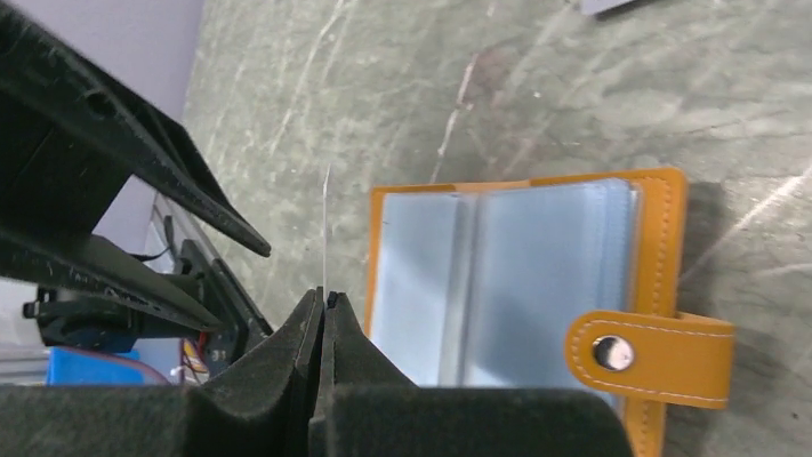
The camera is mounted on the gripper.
Distance between end-effector fingertips and the card holder located at (677, 355), in centimeters? Round it. Leave out the unit. -> 9
